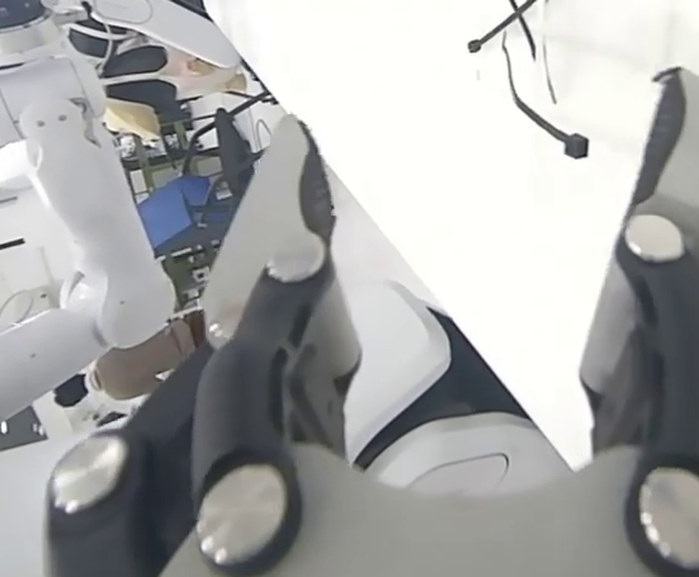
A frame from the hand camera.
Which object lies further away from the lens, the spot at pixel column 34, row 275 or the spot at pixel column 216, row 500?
The spot at pixel column 34, row 275.
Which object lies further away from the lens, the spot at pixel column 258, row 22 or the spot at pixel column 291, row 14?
The spot at pixel column 258, row 22.
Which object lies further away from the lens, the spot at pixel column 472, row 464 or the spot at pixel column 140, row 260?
The spot at pixel column 140, row 260.
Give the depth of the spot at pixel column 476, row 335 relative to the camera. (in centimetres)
Approximately 31.0 cm.
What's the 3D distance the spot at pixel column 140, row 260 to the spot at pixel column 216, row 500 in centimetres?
Approximately 79.1 cm.
